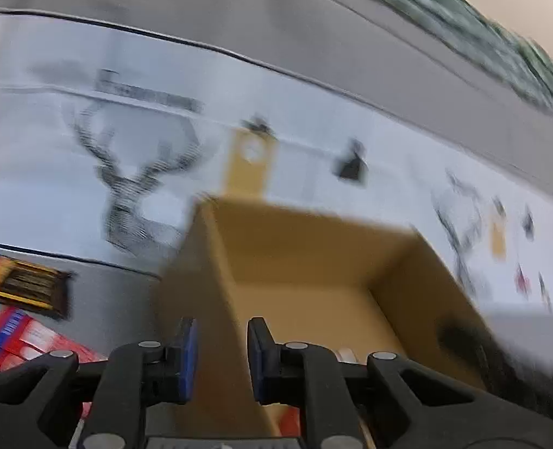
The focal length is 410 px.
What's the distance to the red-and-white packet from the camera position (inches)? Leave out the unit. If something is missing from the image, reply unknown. 10.2
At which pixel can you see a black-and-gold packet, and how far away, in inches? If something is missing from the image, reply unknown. (11, 282), 11.3 inches
